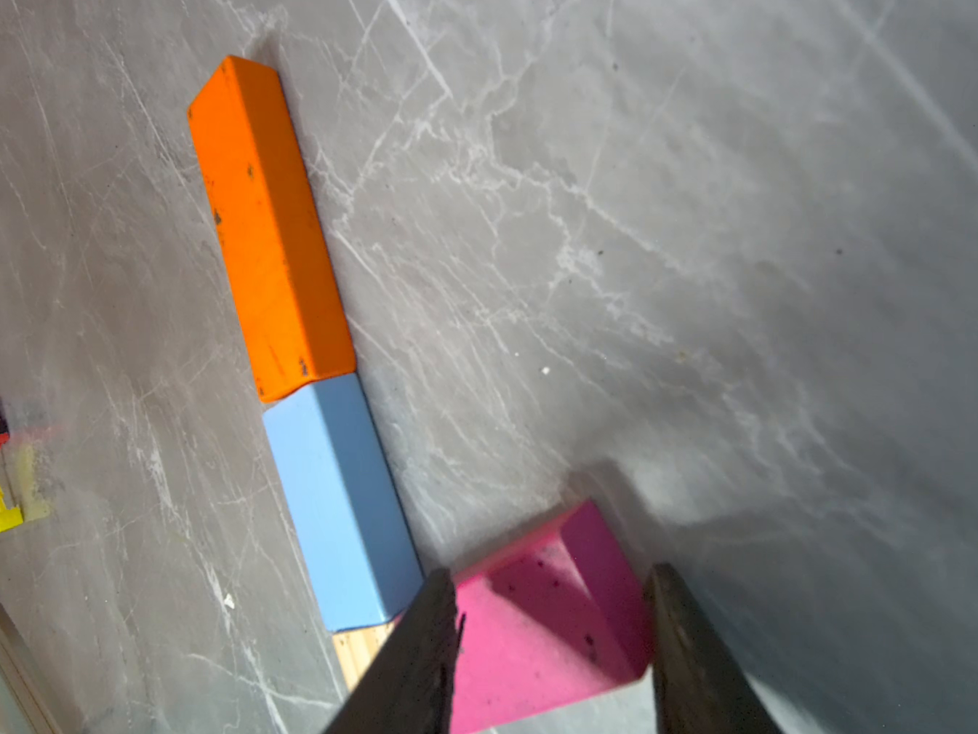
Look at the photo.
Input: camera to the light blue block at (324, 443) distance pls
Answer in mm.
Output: 127 mm
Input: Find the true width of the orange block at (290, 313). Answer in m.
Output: 0.030 m
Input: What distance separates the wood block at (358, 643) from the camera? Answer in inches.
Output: 5.1 in
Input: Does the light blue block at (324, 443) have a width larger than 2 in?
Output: No
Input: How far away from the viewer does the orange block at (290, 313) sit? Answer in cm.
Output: 13.1 cm
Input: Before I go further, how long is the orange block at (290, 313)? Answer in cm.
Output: 8.8 cm
